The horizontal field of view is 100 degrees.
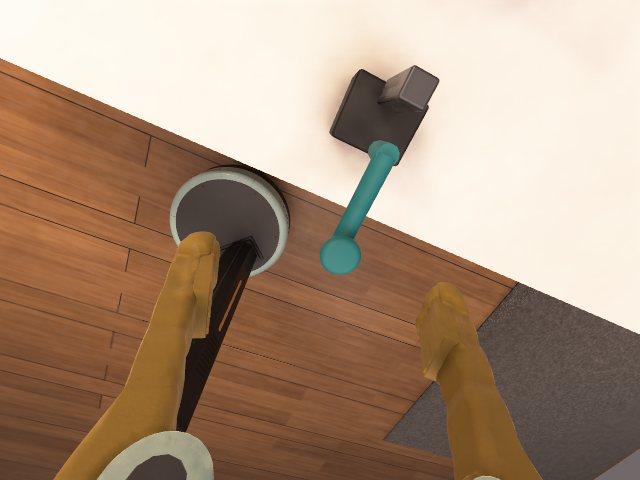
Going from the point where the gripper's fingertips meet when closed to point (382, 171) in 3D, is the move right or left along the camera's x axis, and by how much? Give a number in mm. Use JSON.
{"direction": "right", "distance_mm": 34}

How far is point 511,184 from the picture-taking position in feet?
0.873

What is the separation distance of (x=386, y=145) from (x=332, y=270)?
8.0 cm

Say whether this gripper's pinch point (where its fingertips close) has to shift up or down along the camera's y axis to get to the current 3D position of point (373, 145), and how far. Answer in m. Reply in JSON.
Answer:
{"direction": "up", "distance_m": 0.080}

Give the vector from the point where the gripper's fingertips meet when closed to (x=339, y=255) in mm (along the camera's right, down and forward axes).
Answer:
(10, -11, 32)

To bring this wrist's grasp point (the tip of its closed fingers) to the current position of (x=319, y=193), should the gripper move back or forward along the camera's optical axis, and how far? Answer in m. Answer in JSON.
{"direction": "forward", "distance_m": 0.131}

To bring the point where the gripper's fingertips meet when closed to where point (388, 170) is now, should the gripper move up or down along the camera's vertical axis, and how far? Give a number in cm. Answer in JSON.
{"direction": "up", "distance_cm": 6.2}

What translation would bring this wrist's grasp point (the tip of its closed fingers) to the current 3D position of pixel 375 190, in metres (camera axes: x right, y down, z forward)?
(0.031, -0.051, 0.028)

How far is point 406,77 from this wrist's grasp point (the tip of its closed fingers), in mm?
119

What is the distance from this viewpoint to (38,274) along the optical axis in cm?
126.0

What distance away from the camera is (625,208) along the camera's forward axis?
279mm

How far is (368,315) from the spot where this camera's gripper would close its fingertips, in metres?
1.348

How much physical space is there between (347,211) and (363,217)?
0.42 inches

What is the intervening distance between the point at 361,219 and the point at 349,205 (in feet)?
0.038

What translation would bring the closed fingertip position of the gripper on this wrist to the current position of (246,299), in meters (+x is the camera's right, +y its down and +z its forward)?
(-0.367, 0.275, 1.212)

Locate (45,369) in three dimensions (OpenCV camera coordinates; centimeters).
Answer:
(-152.0, 71.7, 150.0)

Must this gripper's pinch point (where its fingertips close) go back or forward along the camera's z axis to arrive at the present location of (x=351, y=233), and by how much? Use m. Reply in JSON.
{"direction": "forward", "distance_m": 0.038}

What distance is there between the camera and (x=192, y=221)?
96.4 centimetres

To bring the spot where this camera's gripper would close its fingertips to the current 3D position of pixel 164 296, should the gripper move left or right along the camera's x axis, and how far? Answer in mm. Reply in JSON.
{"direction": "left", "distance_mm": 51}

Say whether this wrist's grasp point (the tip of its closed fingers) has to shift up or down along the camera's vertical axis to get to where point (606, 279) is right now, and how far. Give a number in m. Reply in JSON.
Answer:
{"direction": "down", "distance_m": 0.025}
